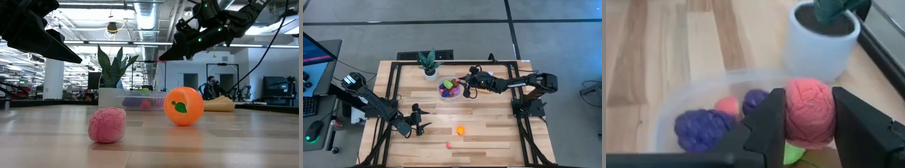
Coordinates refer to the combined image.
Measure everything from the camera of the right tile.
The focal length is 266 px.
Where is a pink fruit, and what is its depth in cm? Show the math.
Position in the image: (808, 111)
Edges: (810, 78), (810, 149)
Span in the image = 149 - 78 = 71 px
Actual span ≈ 2.5 cm
Depth = focal length · actual span / span in the image = 266 · 2.5 / 71 = 9.4 cm
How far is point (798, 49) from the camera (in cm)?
33.4
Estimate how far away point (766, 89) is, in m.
0.288
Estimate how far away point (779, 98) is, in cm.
9.2
